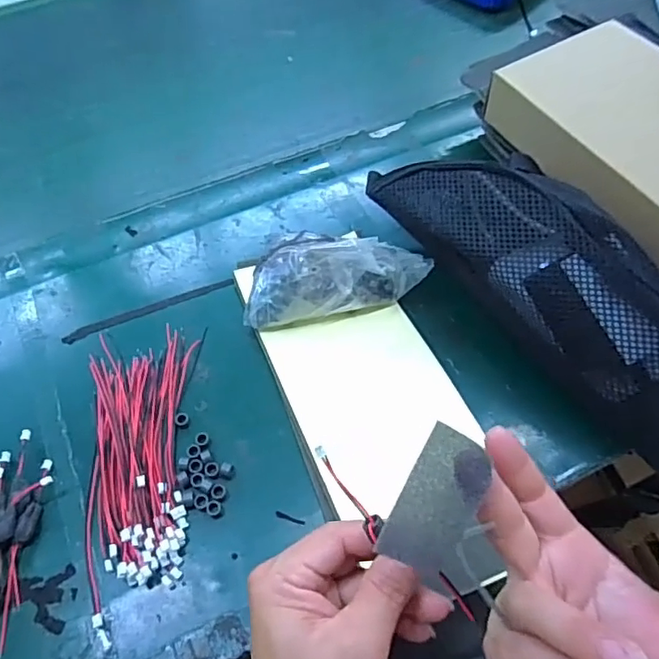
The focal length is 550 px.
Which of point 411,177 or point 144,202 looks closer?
point 411,177

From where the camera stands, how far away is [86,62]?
70.3 cm

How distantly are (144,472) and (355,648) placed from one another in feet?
0.67

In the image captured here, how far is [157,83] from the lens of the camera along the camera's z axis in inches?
27.36

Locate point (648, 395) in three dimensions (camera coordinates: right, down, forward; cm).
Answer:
(20.3, 4.2, 38.2)

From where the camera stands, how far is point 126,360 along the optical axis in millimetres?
434

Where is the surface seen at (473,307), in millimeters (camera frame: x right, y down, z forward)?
(110, -18, 441)

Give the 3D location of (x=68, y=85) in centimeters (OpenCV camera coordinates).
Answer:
(-33.8, -31.6, 66.8)

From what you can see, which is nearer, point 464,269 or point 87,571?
point 87,571

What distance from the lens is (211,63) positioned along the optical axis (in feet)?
2.38

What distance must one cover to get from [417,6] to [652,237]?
518 millimetres

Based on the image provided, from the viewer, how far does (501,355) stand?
43.6 centimetres

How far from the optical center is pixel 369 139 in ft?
1.96

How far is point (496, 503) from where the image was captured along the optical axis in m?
0.24

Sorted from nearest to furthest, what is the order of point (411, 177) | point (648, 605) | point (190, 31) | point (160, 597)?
point (648, 605) < point (160, 597) < point (411, 177) < point (190, 31)

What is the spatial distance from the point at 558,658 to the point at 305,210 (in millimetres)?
411

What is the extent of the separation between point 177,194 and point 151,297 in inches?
5.20

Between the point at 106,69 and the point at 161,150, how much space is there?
0.20 metres

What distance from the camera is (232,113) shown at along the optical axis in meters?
0.68

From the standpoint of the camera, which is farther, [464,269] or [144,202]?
[144,202]

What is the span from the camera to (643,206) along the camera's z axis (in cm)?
42.7

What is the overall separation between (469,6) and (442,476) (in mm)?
729

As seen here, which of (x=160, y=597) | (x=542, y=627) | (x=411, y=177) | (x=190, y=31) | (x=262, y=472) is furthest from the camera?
(x=190, y=31)
